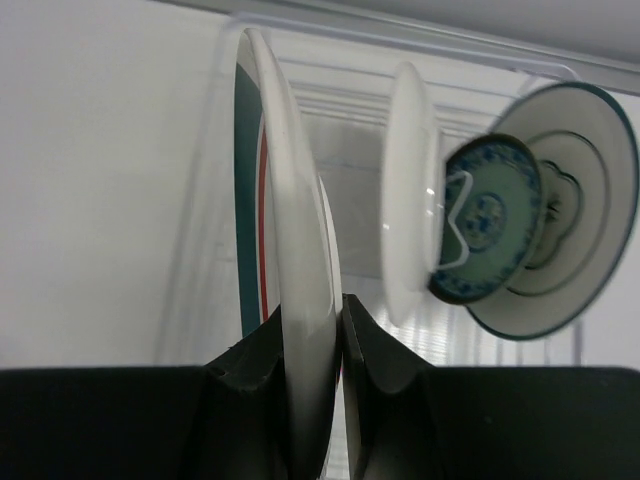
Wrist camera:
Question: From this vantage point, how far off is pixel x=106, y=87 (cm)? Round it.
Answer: 43 centimetres.

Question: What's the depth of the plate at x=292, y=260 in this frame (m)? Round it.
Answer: 0.10 metres.

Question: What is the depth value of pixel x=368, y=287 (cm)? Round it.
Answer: 41 centimetres.

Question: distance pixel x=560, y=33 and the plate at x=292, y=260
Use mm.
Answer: 569 millimetres.

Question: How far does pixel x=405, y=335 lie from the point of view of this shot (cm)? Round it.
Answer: 40 centimetres.

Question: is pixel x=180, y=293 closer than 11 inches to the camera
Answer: Nope.

